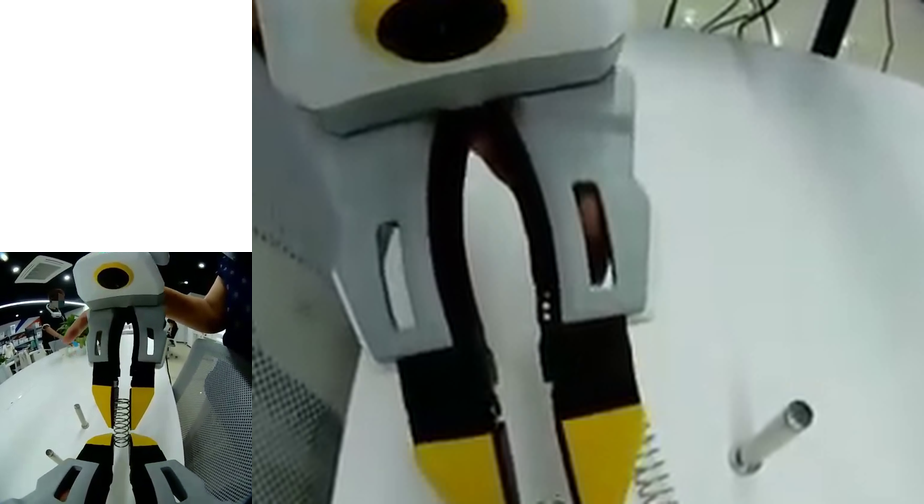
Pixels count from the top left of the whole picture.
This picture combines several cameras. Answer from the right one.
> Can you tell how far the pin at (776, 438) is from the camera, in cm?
17.4 centimeters.
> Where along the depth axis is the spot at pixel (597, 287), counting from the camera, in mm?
121 millimeters.
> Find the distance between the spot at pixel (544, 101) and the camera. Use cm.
12.0 centimeters.
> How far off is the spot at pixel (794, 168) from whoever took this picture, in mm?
351 millimeters.
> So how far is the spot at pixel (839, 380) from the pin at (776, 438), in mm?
93 millimeters.
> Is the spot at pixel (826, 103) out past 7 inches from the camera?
Yes.
